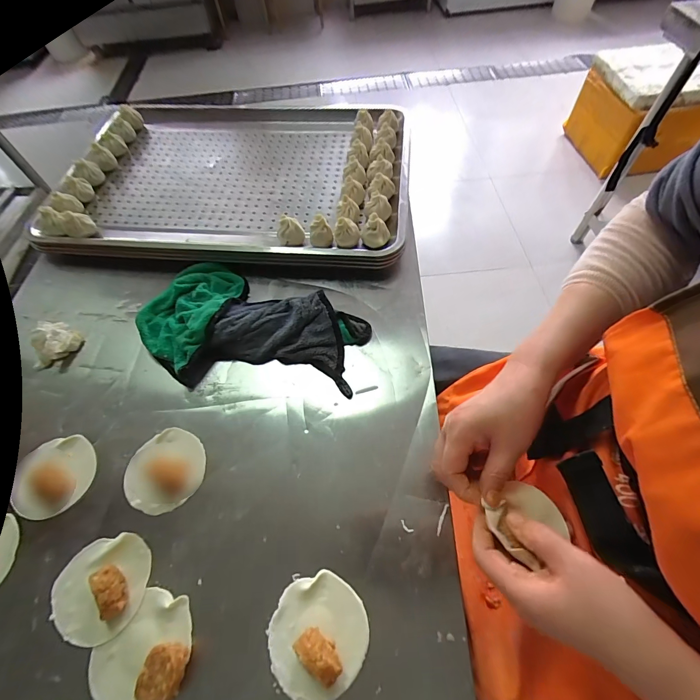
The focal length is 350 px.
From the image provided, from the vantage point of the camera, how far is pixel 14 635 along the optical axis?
1.044 ft

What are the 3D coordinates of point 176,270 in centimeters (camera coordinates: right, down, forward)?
(-27.0, -12.3, 55.1)

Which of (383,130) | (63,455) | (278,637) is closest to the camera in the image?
(278,637)

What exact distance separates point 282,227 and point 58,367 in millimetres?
349

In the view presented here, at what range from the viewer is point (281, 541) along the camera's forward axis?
13.62 inches

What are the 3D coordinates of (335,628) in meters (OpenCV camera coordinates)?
(-0.013, 0.240, 0.306)

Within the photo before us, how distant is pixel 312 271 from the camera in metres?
0.527

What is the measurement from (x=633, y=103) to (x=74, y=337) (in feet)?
6.951

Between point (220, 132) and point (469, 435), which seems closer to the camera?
point (469, 435)

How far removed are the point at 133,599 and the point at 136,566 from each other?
27 mm

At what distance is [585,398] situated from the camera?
360mm

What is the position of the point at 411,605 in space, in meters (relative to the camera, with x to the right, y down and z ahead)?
(0.055, 0.227, 0.315)

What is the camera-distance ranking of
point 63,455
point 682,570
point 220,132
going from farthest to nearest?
point 220,132 > point 63,455 > point 682,570

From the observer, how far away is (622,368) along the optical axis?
0.782 feet

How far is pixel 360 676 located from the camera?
0.290 meters

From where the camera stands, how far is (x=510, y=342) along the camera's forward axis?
1462 millimetres

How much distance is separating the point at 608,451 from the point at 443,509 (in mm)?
155

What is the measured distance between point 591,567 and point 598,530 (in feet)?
0.141

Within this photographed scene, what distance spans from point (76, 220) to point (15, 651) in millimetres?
526

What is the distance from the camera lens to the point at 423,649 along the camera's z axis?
0.977 feet

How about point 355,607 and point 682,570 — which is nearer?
point 682,570

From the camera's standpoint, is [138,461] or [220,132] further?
[220,132]

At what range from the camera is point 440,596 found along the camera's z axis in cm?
31.8
